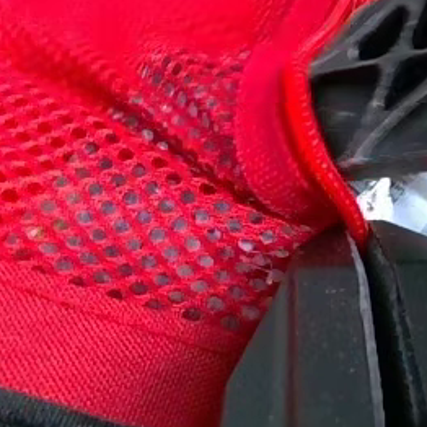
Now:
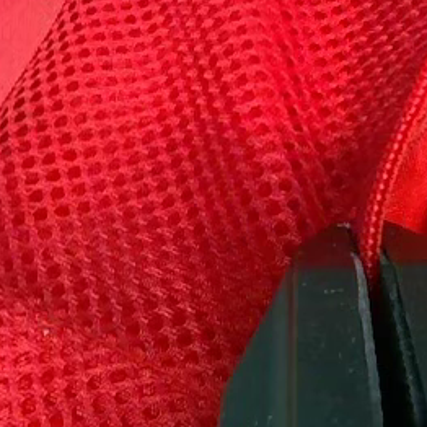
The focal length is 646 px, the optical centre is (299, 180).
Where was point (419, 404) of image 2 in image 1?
on the gripper
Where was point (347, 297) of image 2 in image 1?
on the gripper
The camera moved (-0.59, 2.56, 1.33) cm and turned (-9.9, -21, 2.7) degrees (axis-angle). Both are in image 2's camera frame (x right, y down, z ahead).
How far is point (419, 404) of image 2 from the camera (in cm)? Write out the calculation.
Same point in image 1: it moves with the camera, so can't triangulate
Depth ≈ 6.0 cm
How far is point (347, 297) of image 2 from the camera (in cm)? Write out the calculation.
Same point in image 1: it moves with the camera, so can't triangulate
Depth ≈ 7.0 cm
